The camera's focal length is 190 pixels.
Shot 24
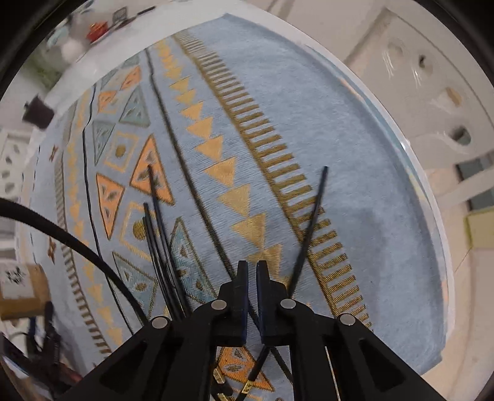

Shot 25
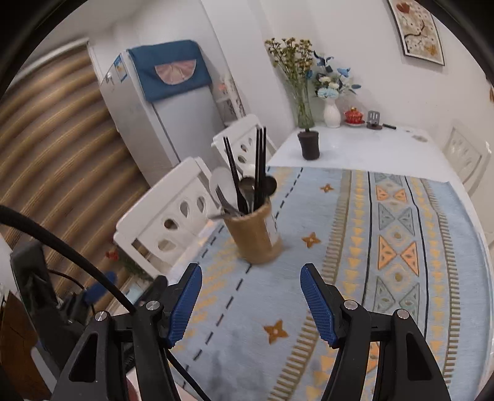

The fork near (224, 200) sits 35.3 cm from the camera.
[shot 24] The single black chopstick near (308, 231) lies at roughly 14.0 cm from the camera.
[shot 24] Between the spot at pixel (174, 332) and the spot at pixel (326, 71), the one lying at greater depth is the spot at pixel (326, 71).
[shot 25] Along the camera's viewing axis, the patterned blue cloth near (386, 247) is 31.1 cm out.
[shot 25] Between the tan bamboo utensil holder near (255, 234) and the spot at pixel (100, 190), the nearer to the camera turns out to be the tan bamboo utensil holder near (255, 234).
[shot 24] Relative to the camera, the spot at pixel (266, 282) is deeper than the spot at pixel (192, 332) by 3.6 cm.
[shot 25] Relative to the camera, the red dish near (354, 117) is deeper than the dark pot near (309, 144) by 15.9 cm.
